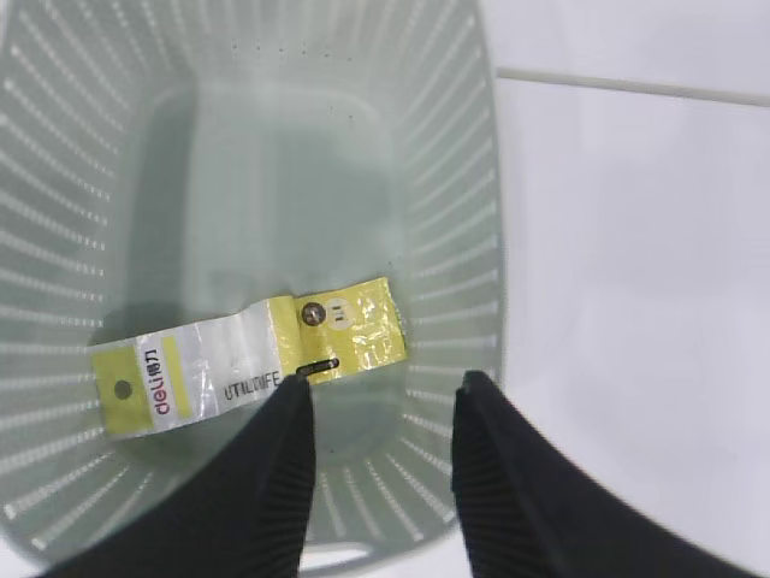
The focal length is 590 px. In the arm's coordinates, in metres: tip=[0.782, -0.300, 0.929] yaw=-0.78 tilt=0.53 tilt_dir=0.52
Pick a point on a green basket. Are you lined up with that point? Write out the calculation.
Green basket: pixel (445, 145)
Going straight down, the gripper lands at: (327, 350)
Gap right in the picture ≈ 0.041 m
Gap up in the picture ≈ 0.080 m
Picture right, in the arm's axes = (cos(yaw), sin(yaw)) = (cos(-0.78), sin(-0.78)) = (0.711, -0.703)
Picture up, in the arm's axes = (-sin(yaw), cos(yaw)) = (0.703, 0.711)
Move = gap right * picture right + gap up * picture up = 0.041 * (0.711, -0.703) + 0.080 * (0.703, 0.711) = (0.085, 0.028) m
Goal = tip + move = (0.782, -0.300) + (0.085, 0.028) = (0.867, -0.272) m
Distance to move = sqrt(0.085^2 + 0.028^2) = 0.089 m
Lined up (within 0.02 m)? 0.089 >= 0.02, so no
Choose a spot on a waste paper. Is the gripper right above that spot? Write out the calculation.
Waste paper: pixel (242, 354)
Going straight down, the gripper lands at: (327, 350)
Gap right in the picture ≈ -0.035 m
Gap up in the picture ≈ 0.000 m
Picture right, in the arm's axes = (cos(yaw), sin(yaw)) = (cos(-0.78), sin(-0.78)) = (0.711, -0.703)
Picture up, in the arm's axes = (-sin(yaw), cos(yaw)) = (0.703, 0.711)
Move = gap right * picture right + gap up * picture up = -0.035 * (0.711, -0.703) + 0.000 * (0.703, 0.711) = (-0.025, 0.025) m
Goal = tip + move = (0.782, -0.300) + (-0.025, 0.025) = (0.757, -0.275) m
Distance to move = sqrt((-0.025)^2 + 0.025^2) = 0.035 m
Lined up (within 0.02 m)? 0.035 >= 0.02, so no
